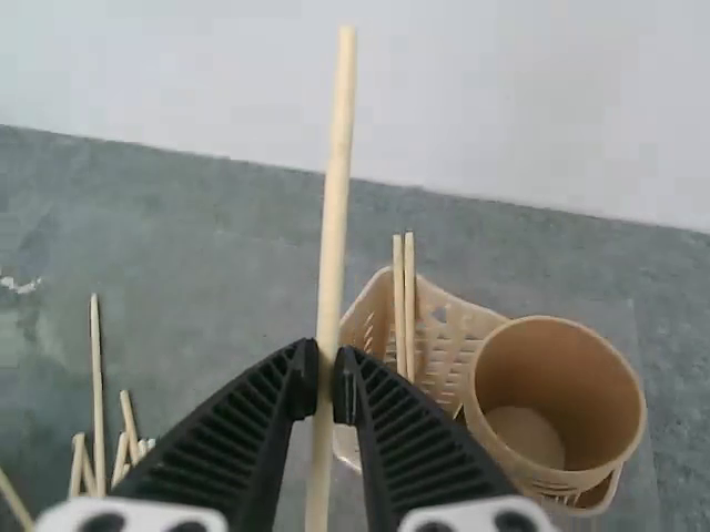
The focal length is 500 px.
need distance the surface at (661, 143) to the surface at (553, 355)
318 mm
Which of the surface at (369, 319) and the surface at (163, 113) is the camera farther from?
the surface at (163, 113)
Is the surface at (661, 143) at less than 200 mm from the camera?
no
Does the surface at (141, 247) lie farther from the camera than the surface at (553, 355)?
yes
